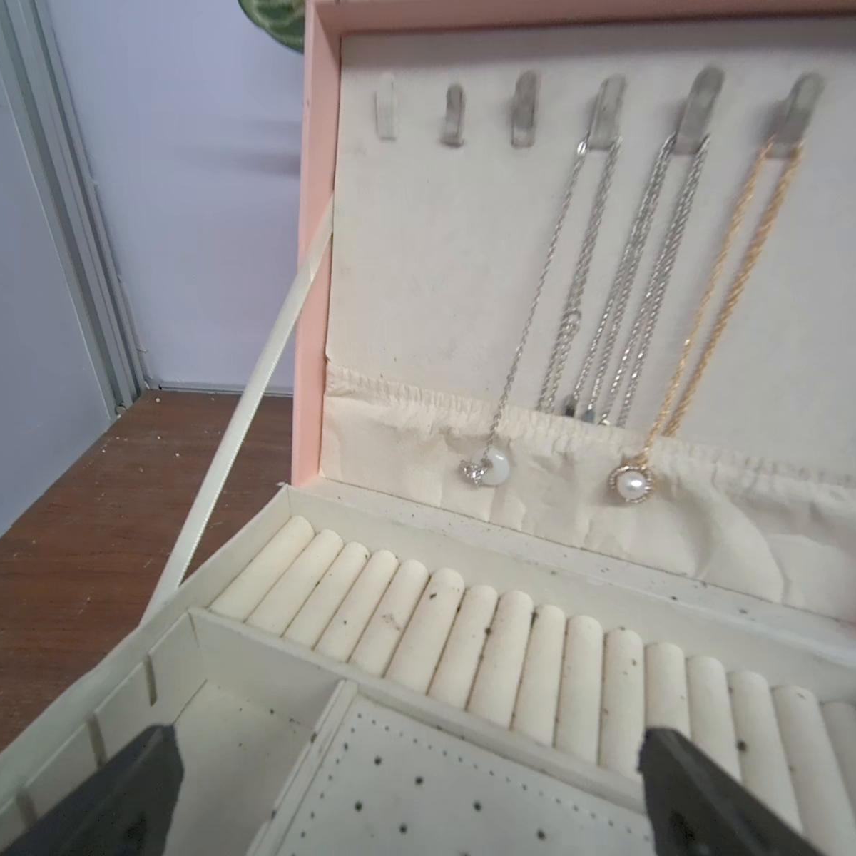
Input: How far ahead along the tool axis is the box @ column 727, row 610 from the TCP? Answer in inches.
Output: 2.6 inches
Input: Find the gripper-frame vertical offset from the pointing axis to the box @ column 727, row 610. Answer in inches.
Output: down by 1.3 inches
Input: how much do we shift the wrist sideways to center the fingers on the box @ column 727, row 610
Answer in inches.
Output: right by 4.5 inches
